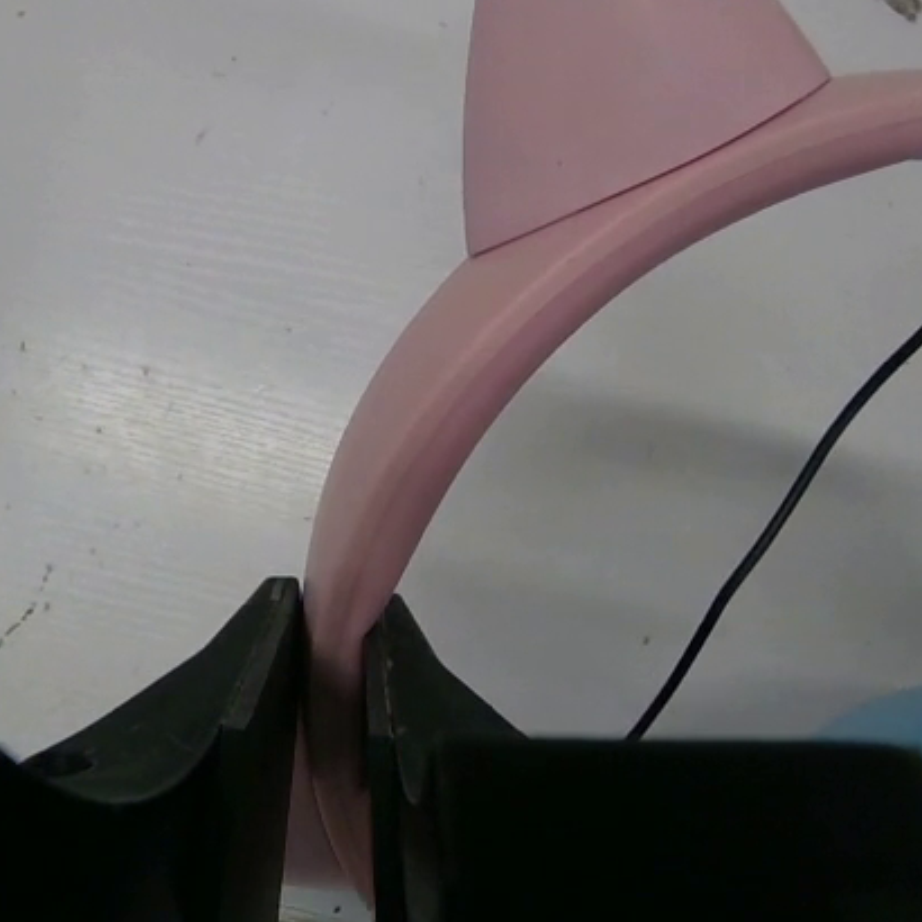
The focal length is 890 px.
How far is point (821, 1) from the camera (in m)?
0.34
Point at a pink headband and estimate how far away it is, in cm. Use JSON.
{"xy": [423, 385], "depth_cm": 11.2}
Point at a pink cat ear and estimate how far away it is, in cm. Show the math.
Pixel: (603, 79)
Edges: (466, 105), (788, 105)
Apparent span = 788 − 466 = 322 px
True span ≈ 4.2 cm
Distance from the camera = focal length × true span ÷ apparent span = 890 × 4.2 ÷ 322 = 11.6 cm
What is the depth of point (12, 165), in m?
0.35
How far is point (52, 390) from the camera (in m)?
0.35
